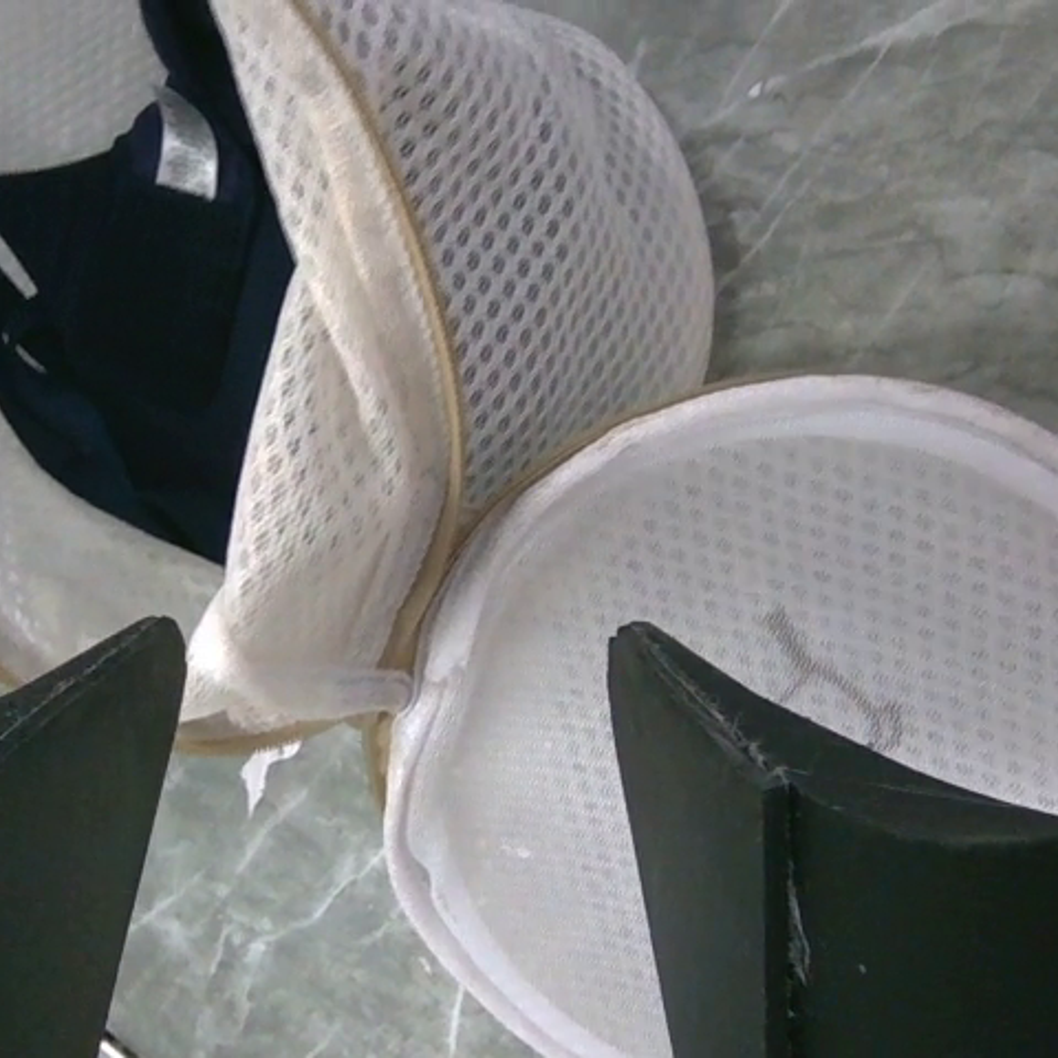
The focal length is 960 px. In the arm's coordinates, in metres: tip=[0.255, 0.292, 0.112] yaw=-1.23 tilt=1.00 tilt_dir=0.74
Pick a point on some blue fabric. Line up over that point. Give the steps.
Blue fabric: at (124, 353)
Going straight down, the gripper lands at: (525, 624)
Gap right in the picture ≈ -0.103 m
Gap up in the picture ≈ 0.062 m
Picture right, in the arm's axes = (cos(yaw), sin(yaw)) = (cos(-1.23), sin(-1.23)) = (0.334, -0.942)
Picture up, in the arm's axes = (-sin(yaw), cos(yaw)) = (0.942, 0.334)
Move = gap right × picture right + gap up × picture up = -0.103 × (0.334, -0.942) + 0.062 × (0.942, 0.334) = (0.024, 0.118) m
Goal = tip + move = (0.255, 0.292) + (0.024, 0.118) = (0.279, 0.410) m
Distance to move = √(0.024² + 0.118²) = 0.120 m
Already lined up (within 0.02 m)? 0.120 ≥ 0.02, so no
